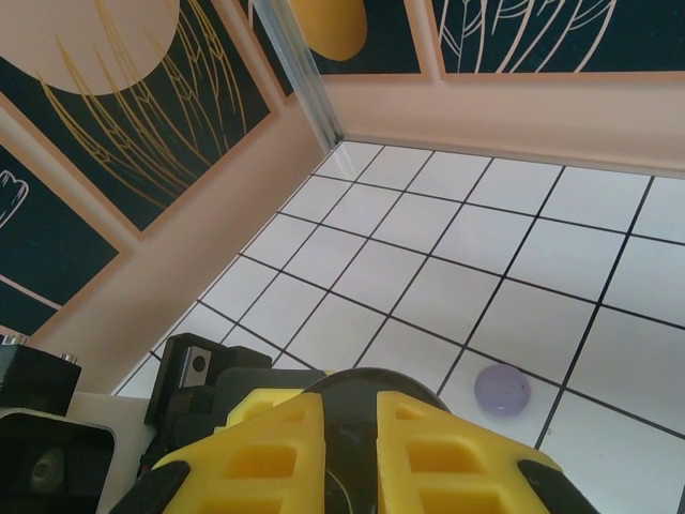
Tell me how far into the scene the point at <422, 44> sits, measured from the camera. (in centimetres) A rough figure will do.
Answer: around 60 centimetres
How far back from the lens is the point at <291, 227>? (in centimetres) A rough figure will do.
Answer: around 70 centimetres
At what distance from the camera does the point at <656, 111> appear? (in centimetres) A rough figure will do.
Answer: around 48 centimetres
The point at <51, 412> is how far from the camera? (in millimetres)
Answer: around 110 millimetres
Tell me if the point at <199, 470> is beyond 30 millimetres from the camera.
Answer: yes
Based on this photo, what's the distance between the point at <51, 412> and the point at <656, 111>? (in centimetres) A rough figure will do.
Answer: around 61 centimetres
